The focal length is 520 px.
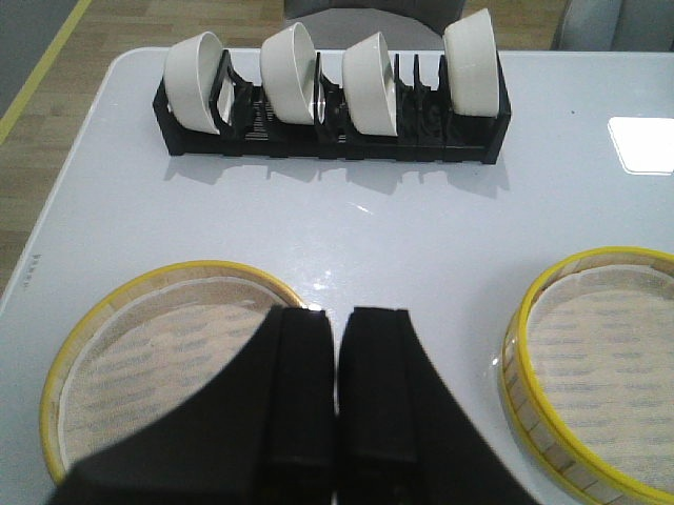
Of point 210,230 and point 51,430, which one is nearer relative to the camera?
point 51,430

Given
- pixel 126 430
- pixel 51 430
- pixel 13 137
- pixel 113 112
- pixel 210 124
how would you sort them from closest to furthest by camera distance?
pixel 51 430 < pixel 126 430 < pixel 210 124 < pixel 113 112 < pixel 13 137

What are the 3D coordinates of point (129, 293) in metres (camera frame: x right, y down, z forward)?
(-0.185, 0.057, 0.461)

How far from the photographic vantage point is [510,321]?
1.578ft

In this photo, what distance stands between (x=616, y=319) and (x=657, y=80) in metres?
0.436

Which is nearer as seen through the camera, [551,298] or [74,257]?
[551,298]

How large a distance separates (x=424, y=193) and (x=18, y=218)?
149.7 centimetres

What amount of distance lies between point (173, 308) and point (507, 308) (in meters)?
0.322

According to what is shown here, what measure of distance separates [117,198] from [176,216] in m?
0.076

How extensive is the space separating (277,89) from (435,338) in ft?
1.047

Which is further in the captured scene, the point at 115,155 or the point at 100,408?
the point at 115,155

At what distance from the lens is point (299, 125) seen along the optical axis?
2.079 feet

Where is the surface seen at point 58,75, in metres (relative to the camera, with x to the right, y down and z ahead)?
(-1.113, -0.614, 2.075)

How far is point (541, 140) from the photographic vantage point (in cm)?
65.8

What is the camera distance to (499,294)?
523mm

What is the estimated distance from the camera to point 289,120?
0.615 m

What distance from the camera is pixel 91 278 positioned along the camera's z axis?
0.536m

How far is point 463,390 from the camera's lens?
462 millimetres

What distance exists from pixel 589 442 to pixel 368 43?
1.446ft

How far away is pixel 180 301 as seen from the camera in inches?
19.12

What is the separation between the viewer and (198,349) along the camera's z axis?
0.461 metres

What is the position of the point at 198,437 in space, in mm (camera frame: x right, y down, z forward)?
(-19, 28, 70)

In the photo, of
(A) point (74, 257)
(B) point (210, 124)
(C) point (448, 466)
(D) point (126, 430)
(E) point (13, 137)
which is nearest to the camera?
(C) point (448, 466)
